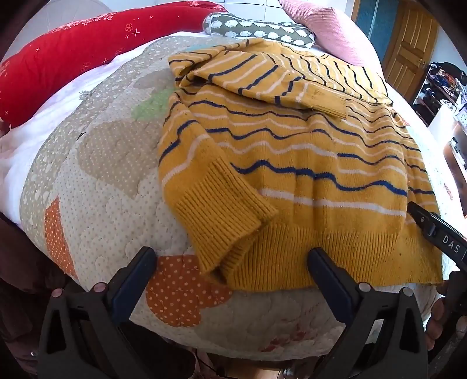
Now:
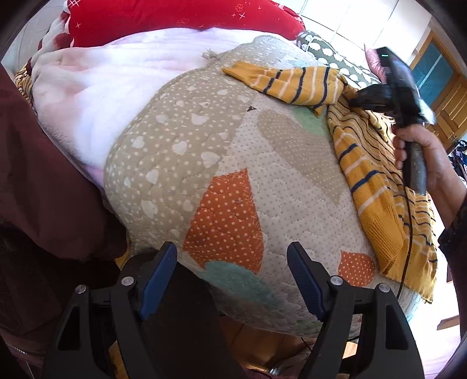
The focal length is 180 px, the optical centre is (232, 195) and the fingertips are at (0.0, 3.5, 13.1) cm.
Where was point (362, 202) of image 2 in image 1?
[163, 179]
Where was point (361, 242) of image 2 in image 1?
[182, 238]
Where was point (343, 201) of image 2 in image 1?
[145, 186]
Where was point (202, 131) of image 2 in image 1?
[46, 177]
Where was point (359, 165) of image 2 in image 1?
[172, 127]
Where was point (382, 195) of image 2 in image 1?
[197, 151]
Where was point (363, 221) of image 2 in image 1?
[170, 207]
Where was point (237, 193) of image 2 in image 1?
[53, 217]
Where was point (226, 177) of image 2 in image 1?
[50, 207]
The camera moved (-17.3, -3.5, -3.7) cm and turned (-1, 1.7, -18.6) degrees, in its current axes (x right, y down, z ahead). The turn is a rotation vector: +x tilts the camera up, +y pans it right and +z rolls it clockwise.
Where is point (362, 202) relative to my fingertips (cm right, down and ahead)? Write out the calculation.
Same point in image 1: (163, 179)
Lens distortion: too large to triangulate
Depth ≈ 14.8 cm
Right of the camera ≈ 13.3 cm
Down from the camera ≈ 0.7 cm
From the fingertips = (right, down, depth) − fingertips = (13.3, 0.7, 14.8) − (0.0, 3.5, 13.1) = (13.3, -2.8, 1.7) cm
Would the fingertips close on that exact spot? no
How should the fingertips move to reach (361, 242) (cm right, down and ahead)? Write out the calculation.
Same point in image 1: (182, 238)
Lens distortion: too large to triangulate
Depth ≈ 14.3 cm
Right of the camera ≈ 13.2 cm
Down from the camera ≈ 4.8 cm
From the fingertips = (right, down, depth) − fingertips = (13.2, 4.8, 14.3) − (0.0, 3.5, 13.1) = (13.2, 1.3, 1.2) cm
Would the fingertips close on that exact spot? no
